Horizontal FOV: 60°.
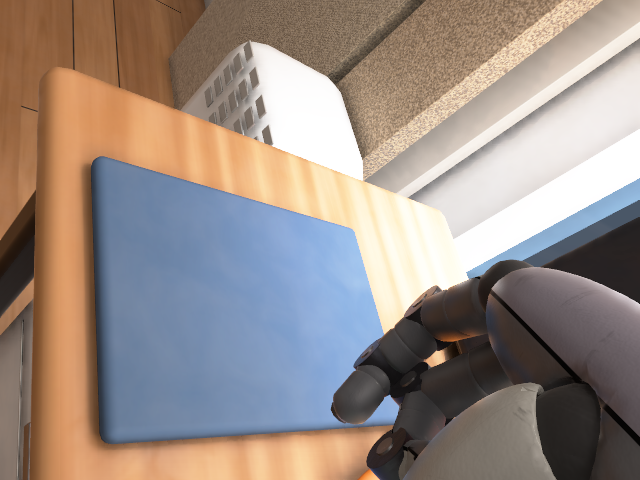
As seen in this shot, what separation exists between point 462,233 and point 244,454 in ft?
2.707

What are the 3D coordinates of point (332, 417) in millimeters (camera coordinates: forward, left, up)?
(463, -10, -148)

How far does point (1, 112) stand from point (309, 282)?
1.127m

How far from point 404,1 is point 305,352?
861 millimetres

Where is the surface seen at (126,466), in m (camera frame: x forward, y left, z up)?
(0.348, 0.121, -0.142)

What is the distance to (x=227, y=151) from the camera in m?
0.570

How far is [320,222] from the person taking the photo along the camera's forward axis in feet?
1.934

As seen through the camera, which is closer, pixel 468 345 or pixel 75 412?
pixel 75 412

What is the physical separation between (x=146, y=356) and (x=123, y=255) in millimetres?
76

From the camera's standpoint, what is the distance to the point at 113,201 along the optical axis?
0.418 metres

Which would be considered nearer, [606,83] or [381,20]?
[606,83]

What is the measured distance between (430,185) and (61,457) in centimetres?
100.6

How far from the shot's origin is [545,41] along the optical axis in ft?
3.021

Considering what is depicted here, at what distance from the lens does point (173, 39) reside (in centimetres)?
191.5

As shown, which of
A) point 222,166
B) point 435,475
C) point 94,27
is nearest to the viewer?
point 435,475

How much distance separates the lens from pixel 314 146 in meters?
0.983

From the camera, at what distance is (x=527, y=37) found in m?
0.903

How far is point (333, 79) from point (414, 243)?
623 mm

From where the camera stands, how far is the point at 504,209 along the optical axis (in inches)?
39.25

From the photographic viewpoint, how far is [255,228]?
1.685ft

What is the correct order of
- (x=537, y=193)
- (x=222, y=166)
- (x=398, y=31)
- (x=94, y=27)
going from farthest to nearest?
1. (x=94, y=27)
2. (x=398, y=31)
3. (x=537, y=193)
4. (x=222, y=166)

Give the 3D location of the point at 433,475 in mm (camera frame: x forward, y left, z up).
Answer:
(79, -16, -33)

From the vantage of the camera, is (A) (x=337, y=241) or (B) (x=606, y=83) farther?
(B) (x=606, y=83)
